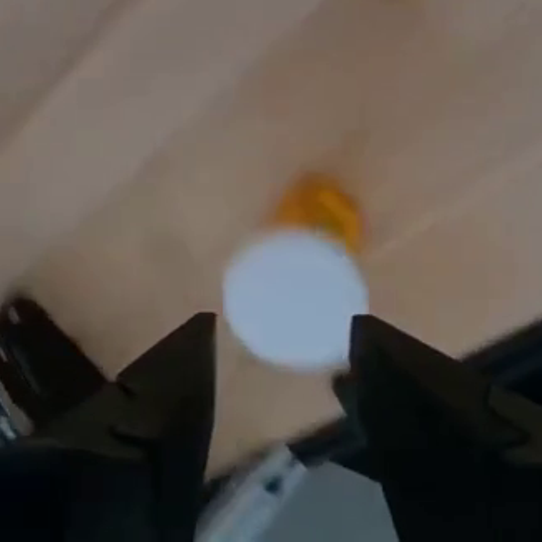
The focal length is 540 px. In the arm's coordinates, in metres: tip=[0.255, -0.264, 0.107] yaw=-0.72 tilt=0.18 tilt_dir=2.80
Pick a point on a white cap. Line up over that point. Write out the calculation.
White cap: at (295, 296)
Spot straight below the gripper: (308, 223)
Offset right in the picture ≈ -0.002 m
Offset up in the picture ≈ -0.025 m
Picture right, in the arm's axes = (cos(yaw), sin(yaw)) = (cos(-0.72), sin(-0.72)) = (0.752, -0.659)
Picture up, in the arm's axes = (-sin(yaw), cos(yaw)) = (0.659, 0.752)
Move = offset right × picture right + offset up × picture up = -0.002 × (0.752, -0.659) + (-0.025) × (0.659, 0.752) = (-0.018, -0.017) m
Target = tip + move = (0.255, -0.264) + (-0.018, -0.017) = (0.237, -0.281) m
Length of the move = √((-0.018)² + (-0.017)²) = 0.025 m
Lined up to begin with (within 0.02 m)? 0.025 ≥ 0.02, so no
